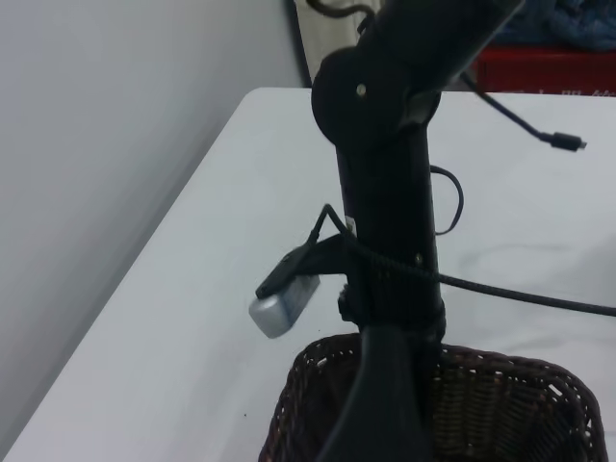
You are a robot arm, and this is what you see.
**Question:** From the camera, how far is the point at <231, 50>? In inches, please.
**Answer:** around 41.7 inches

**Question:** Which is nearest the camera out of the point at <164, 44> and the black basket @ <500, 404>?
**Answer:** the black basket @ <500, 404>

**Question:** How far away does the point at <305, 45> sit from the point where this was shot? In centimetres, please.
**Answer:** around 129.9 centimetres

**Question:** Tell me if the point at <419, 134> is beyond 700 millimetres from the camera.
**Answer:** nope

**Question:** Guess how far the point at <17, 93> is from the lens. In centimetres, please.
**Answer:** around 66.2 centimetres

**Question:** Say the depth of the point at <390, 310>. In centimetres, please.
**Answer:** around 42.7 centimetres

